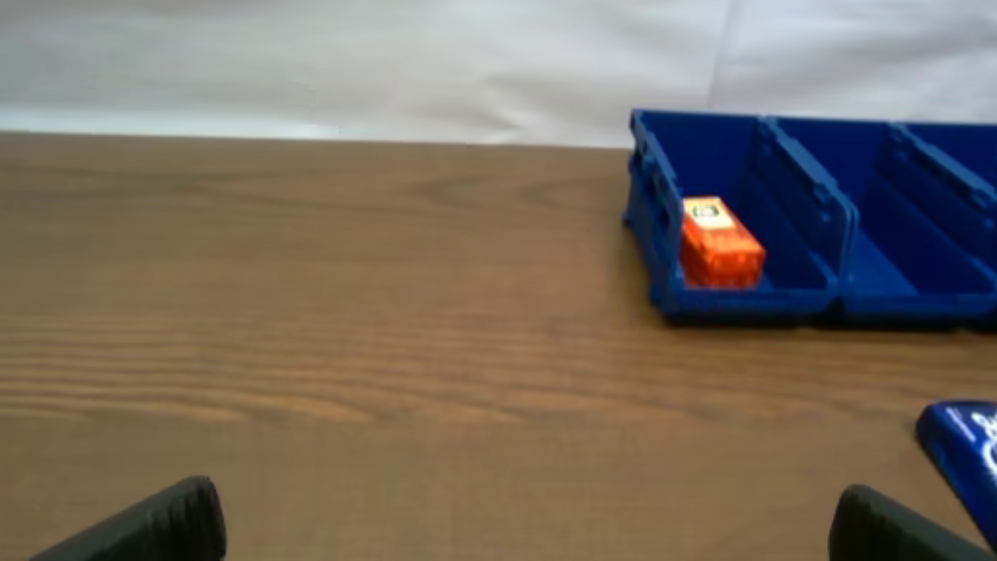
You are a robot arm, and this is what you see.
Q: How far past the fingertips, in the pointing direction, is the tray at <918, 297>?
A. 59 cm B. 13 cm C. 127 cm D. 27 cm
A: D
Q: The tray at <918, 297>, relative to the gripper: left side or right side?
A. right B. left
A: A
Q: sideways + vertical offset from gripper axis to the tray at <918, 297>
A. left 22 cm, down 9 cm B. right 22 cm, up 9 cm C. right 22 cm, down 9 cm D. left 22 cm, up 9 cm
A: C
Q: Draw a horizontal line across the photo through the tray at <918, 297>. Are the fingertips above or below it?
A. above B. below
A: B
